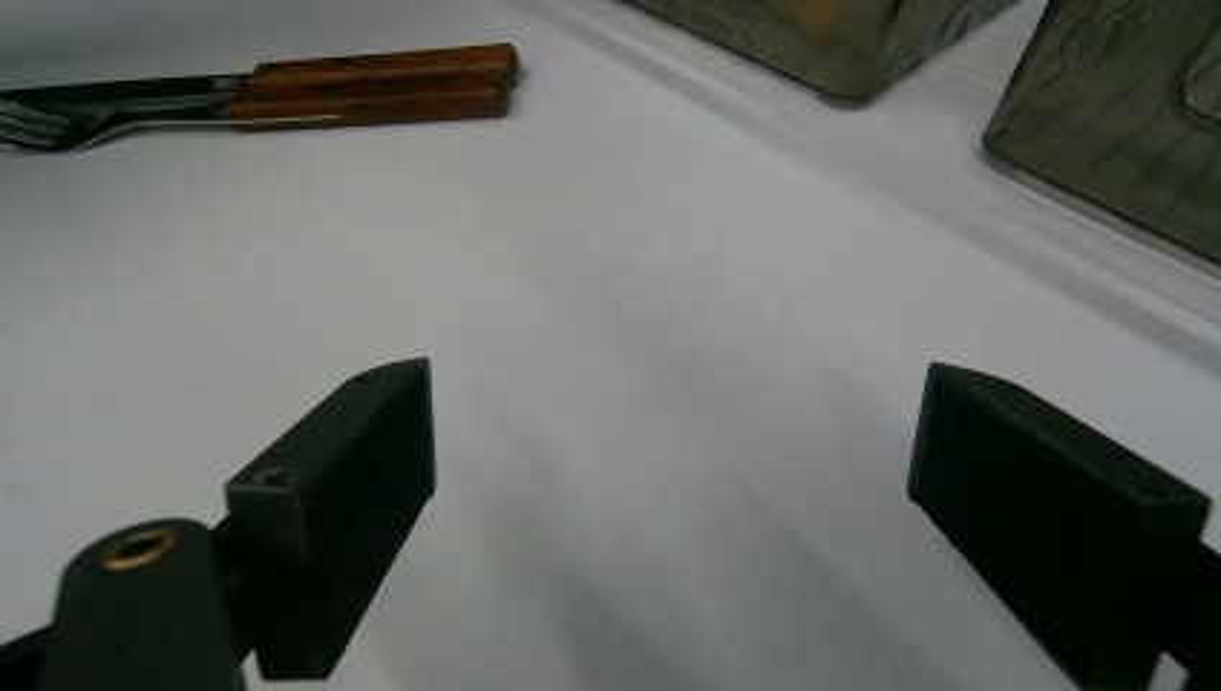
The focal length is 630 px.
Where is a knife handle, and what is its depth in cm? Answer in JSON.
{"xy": [450, 82], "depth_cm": 21.0}
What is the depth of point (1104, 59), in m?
0.148
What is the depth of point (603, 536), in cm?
12.4
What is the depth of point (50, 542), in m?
0.131
